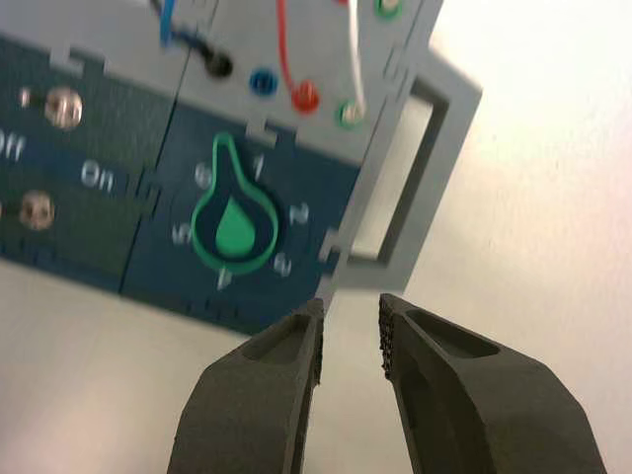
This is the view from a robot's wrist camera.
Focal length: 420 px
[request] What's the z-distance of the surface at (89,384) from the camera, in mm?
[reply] Close to 281 millimeters.
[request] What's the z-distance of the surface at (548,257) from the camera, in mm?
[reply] Close to 323 millimeters.
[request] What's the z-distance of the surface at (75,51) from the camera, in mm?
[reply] Close to 205 millimeters.
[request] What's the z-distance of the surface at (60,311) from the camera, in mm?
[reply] Close to 271 millimeters.
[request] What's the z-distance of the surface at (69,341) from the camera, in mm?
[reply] Close to 275 millimeters.
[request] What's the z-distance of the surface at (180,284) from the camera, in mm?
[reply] Close to 226 millimeters.
